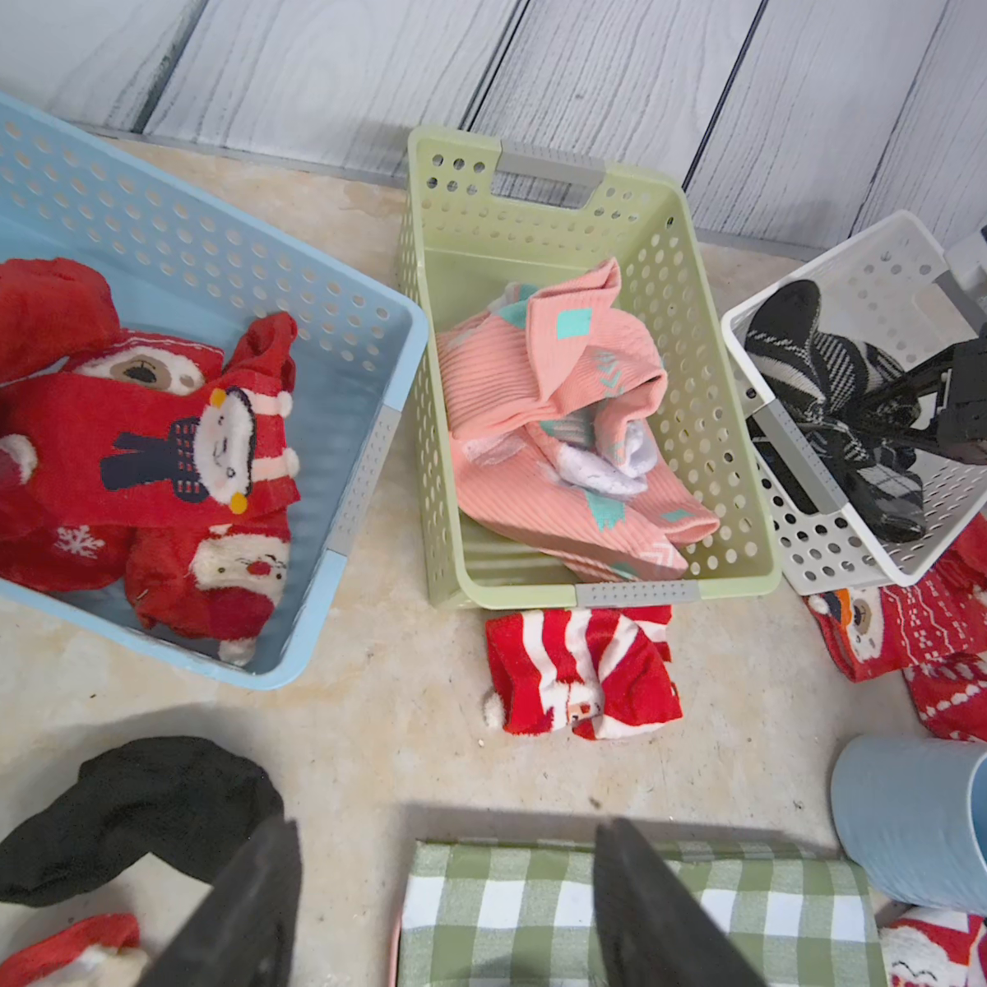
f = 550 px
TCP aim correction toward the blue basket at x=169, y=213: Left by 145 millimeters / up by 93 millimeters
side shift to align with the green basket at x=692, y=358: Right by 183 millimeters
fingertip-to-white basket at x=853, y=546 distance: 396 millimeters
forward gripper travel left to the blue basket at x=169, y=213: 281 millimeters
wrist cam up-down from the gripper's centerline to the green basket at x=692, y=358: Up by 9 millimeters
forward gap from fingertips along the gripper's axis to the green basket at x=692, y=358: 334 millimeters
